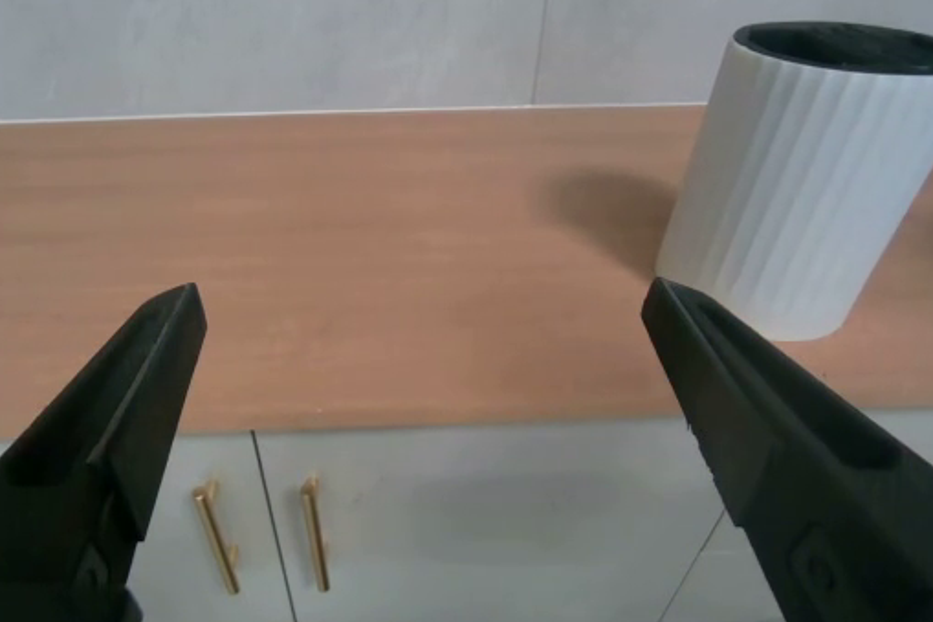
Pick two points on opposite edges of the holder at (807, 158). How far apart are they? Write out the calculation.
True span ≈ 14.4 cm
Edge pixels: (709, 102), (903, 213)
Span in pixels = sqrt((903 - 709)^2 + (213 - 102)^2) = 224 px
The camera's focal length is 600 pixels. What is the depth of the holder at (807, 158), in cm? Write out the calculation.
Distance from the camera = focal length * true span / span in pixels = 600 * 14.4 / 224 = 38.6 cm
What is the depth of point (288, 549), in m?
0.536
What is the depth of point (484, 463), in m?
0.457
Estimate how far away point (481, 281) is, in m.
0.515
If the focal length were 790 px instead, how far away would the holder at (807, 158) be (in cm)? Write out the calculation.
Distance from the camera = focal length * true span / span in pixels = 790 * 14.4 / 224 = 50.8 cm
